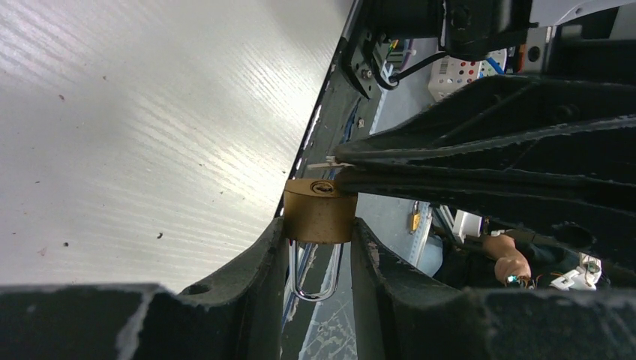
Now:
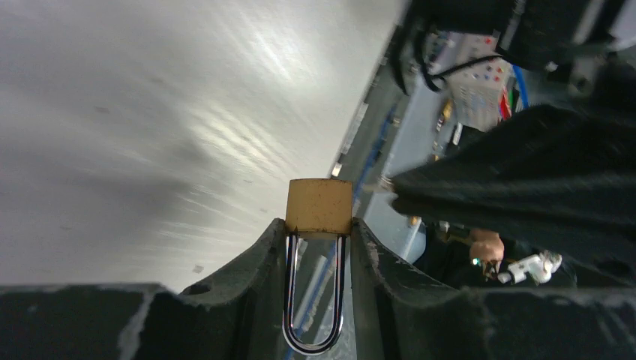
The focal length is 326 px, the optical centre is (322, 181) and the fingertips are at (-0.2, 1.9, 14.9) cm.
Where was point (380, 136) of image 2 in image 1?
[344, 135]
